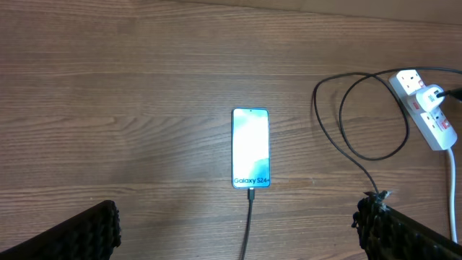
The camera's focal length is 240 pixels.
[INFO] finger-to-phone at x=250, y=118 gap: 39.0cm.
